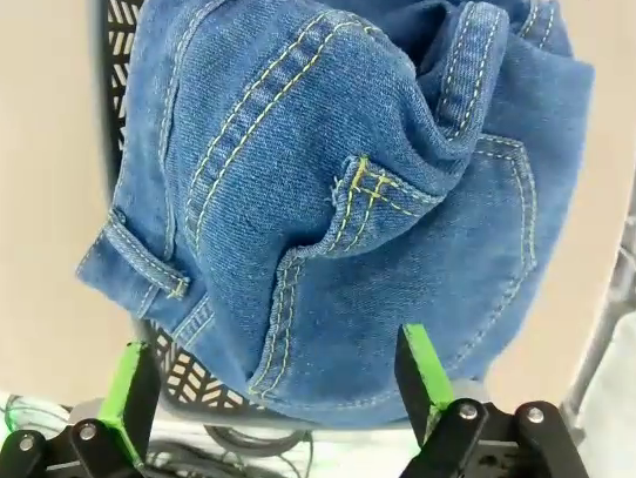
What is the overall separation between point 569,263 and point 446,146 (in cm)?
32.5

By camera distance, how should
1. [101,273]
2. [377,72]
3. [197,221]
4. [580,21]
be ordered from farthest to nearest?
[580,21] > [101,273] > [197,221] > [377,72]

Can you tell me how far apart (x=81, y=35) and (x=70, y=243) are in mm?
195

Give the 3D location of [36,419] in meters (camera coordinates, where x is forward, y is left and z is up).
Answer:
(0.673, 0.562, -0.369)

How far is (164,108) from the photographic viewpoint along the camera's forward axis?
0.140 metres

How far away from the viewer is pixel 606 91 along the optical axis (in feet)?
0.976

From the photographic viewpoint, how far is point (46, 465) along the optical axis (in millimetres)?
71

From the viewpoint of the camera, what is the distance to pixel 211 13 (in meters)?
0.121

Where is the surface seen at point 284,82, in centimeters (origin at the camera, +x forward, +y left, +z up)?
(10.9, 0.9, 4.2)

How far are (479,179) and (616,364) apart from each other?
1.685 m

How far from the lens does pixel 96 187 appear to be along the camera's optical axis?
13.40 inches

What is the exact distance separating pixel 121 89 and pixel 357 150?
0.152 m

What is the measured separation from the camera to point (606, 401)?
1.363 metres

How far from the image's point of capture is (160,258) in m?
0.189

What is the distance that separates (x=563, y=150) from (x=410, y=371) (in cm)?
11.3

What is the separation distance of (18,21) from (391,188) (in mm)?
373

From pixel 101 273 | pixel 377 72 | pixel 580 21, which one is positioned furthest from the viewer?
pixel 580 21

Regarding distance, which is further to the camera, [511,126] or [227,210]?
[511,126]

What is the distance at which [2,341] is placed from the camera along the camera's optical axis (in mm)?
420

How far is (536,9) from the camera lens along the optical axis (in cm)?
14.6

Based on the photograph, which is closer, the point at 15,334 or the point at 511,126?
the point at 511,126

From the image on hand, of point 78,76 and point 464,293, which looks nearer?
point 464,293

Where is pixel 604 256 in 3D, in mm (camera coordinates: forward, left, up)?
(360, -288, -18)
